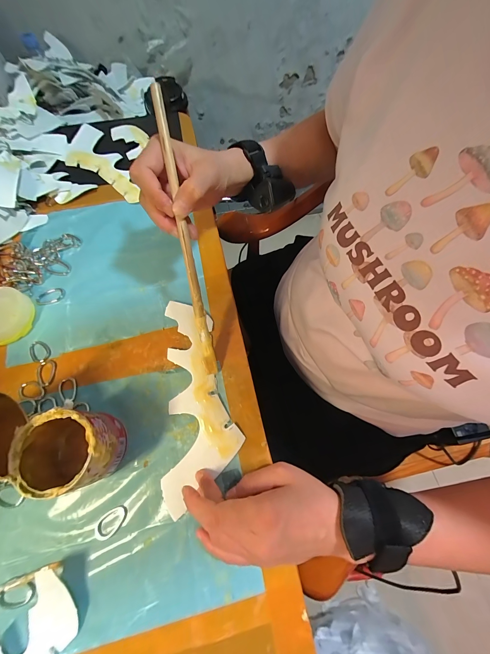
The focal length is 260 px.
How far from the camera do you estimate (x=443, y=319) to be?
177mm

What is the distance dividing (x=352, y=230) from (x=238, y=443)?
0.761 feet

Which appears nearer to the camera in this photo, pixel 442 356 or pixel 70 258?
pixel 442 356

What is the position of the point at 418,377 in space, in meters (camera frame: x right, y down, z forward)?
(0.132, 0.038, 0.197)

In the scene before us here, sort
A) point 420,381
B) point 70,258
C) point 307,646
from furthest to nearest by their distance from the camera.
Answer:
1. point 70,258
2. point 307,646
3. point 420,381

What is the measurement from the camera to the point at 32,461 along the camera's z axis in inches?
8.72

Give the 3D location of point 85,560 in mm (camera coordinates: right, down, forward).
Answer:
(-145, 212, 235)

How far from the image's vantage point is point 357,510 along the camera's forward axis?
0.772 ft

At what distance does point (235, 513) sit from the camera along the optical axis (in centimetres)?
20.0

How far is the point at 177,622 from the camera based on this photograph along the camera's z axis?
0.727 ft

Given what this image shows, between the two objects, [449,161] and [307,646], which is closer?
[449,161]

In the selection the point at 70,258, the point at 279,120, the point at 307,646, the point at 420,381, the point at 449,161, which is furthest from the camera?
the point at 279,120

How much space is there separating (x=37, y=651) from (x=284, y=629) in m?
0.200

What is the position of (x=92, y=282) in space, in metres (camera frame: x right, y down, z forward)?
(-0.201, -0.059, 0.341)

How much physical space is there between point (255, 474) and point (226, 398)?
8.3 centimetres

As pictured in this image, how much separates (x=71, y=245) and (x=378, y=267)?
393 mm

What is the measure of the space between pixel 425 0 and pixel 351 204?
119 millimetres

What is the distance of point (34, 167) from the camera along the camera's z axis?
40.7cm

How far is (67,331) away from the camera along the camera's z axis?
12.48 inches

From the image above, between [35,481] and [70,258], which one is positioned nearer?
[35,481]

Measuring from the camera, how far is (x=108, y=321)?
32.0cm

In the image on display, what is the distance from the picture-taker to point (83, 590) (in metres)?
0.227

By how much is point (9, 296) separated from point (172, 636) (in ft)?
1.237
